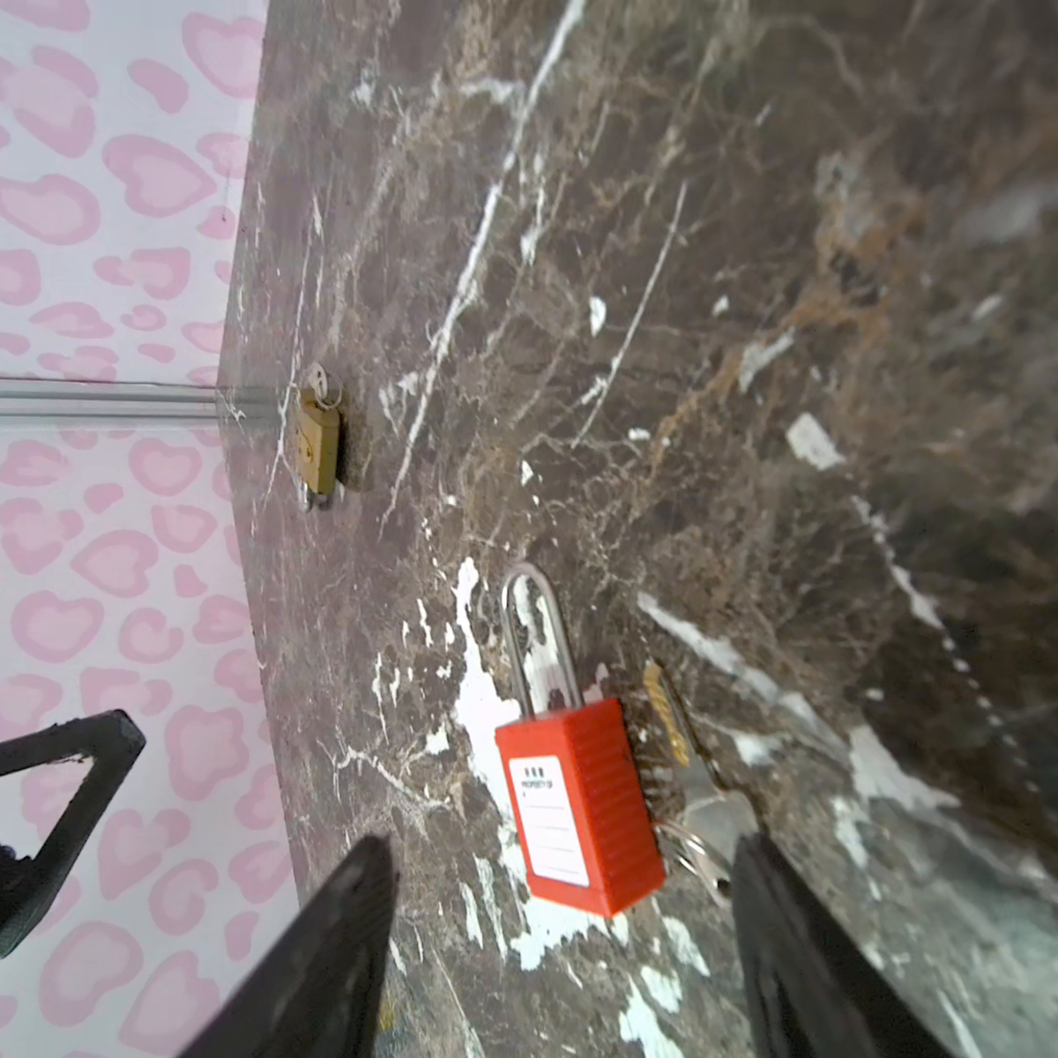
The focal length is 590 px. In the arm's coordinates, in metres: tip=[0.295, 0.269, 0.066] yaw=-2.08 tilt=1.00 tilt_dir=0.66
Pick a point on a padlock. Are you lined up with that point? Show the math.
Padlock: at (577, 799)
Where the gripper would land, going straight down: (762, 763)
Error right in the picture ~ -0.038 m
Error up in the picture ~ -0.019 m
Picture right, in the arm's axes = (cos(yaw), sin(yaw)) = (cos(-2.08), sin(-2.08)) = (-0.487, -0.873)
Picture up, in the arm's axes = (-sin(yaw), cos(yaw)) = (0.873, -0.487)
Move = error right * picture right + error up * picture up = -0.038 * (-0.487, -0.873) + (-0.019) * (0.873, -0.487) = (0.002, 0.042) m
Target = tip + move = (0.295, 0.269) + (0.002, 0.042) = (0.297, 0.311) m
Length of the move = sqrt(0.002**2 + 0.042**2) = 0.042 m
Lined up (within 0.02 m)? 0.042 >= 0.02, so no
